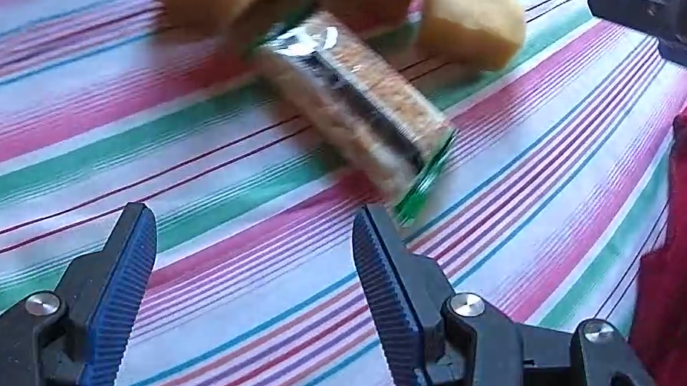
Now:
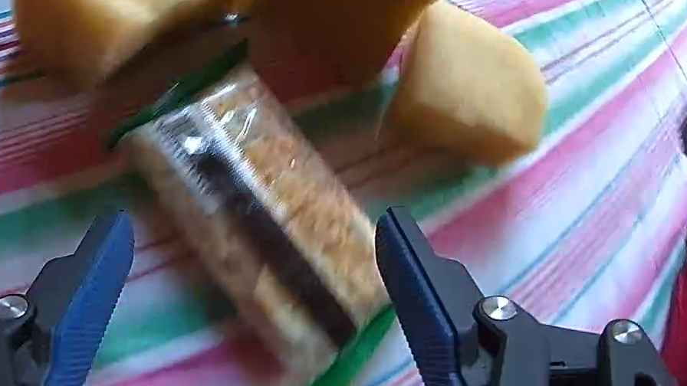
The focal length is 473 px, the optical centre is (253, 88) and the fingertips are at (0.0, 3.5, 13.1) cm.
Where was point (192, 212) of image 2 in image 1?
[307, 90]
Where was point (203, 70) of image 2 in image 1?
[295, 11]
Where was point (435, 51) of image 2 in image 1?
out of view
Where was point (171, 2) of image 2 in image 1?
out of view
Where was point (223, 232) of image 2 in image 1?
[329, 99]
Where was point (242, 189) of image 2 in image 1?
[336, 73]
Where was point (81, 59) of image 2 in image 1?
[218, 8]
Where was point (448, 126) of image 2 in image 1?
[459, 32]
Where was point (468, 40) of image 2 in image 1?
out of view
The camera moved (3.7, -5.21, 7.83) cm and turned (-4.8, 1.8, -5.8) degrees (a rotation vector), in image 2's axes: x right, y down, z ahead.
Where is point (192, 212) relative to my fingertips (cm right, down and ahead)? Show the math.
In image 1: (307, 90)
Lens distortion: small
Corrected for the turn = (307, 90) rotated by (4.8, -1.8, 5.8) degrees = (294, 55)
Disparity in y = 55 − 212 = -157 px
Pixels from centre = 55 − 88 = -33 px
Depth = (focal length × move down − pixels from centre × move ahead) / disparity = (473 × (-5.21) − (-33) × 7.83) / (-157) = (-2464.33 − (-258.39)) / (-157) = -2205.94 / (-157) = 14.1 cm
Right of the camera = (x − centre x) × depth / focal length = (192 − 253) × 14.1 / 473 = -1.8 cm
Down from the camera = (y − centre y) × depth / focal length = (212 − 88) × 14.1 / 473 = 3.7 cm
Offset = (right, down, depth) − fingertips = (-1.8, 3.7, 14.1) − (0.0, 3.5, 13.1) = (-1.8, 0.2, 1.0) cm
Would closing now pinch that exact spot? maybe
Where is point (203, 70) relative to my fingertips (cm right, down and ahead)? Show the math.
In image 1: (295, 11)
Lens distortion: small
Corrected for the turn = (295, 11) rotated by (4.8, -1.8, 5.8) degrees = (290, -26)
Disparity in y = -26 − 70 = -96 px
Pixels from centre = -26 − 88 = -114 px
Depth = (focal length × move down − pixels from centre × move ahead) / disparity = (473 × (-5.21) − (-114) × 7.83) / (-96) = (-2464.33 − (-892.62)) / (-96) = -1571.71 / (-96) = 16.4 cm
Right of the camera = (x − centre x) × depth / focal length = (203 − 253) × 16.4 / 473 = -1.7 cm
Down from the camera = (y − centre y) × depth / focal length = (70 − 88) × 16.4 / 473 = -0.6 cm
Offset = (right, down, depth) − fingertips = (-1.7, -0.6, 16.4) − (0.0, 3.5, 13.1) = (-1.7, -4.1, 3.3) cm
Would closing now pinch that exact spot? no
